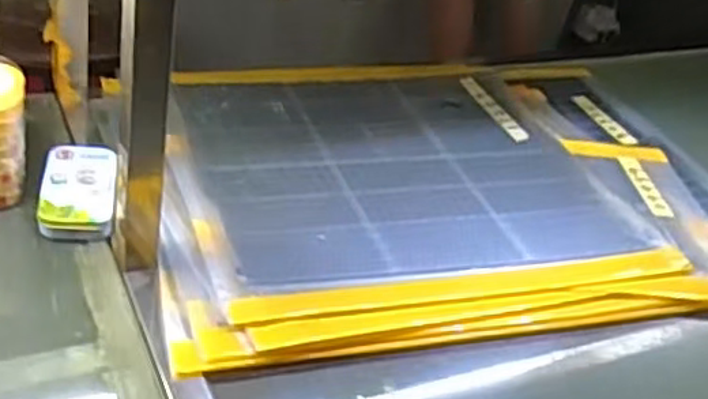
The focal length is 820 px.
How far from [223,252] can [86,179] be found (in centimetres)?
13.7

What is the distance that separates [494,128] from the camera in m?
0.940

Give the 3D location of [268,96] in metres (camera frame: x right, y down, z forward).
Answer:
(-0.095, -0.115, 0.910)

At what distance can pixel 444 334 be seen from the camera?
2.122ft

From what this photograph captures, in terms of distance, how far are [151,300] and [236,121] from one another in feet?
0.910

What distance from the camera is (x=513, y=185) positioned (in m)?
0.854

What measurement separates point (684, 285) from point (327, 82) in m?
0.423

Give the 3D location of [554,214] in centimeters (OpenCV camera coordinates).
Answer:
(19.0, 1.4, 82.8)

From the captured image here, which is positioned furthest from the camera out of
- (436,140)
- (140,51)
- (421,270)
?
(436,140)

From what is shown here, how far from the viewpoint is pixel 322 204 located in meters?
0.770

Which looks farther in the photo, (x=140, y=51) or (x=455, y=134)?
(x=455, y=134)

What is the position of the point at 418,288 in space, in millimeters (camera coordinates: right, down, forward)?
(52, 73, 694)

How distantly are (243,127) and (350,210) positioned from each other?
161mm

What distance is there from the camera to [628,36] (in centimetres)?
219.6

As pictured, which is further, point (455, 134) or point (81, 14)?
point (455, 134)

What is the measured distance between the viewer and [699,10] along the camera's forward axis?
6.828 feet

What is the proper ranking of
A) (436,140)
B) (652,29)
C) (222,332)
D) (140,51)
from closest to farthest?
(140,51) → (222,332) → (436,140) → (652,29)

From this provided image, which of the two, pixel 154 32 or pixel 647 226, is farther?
pixel 647 226

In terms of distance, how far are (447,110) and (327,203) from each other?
0.245m

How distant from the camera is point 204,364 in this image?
58.8cm

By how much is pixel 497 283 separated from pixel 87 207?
352mm

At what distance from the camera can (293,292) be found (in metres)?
0.656

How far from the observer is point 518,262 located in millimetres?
753
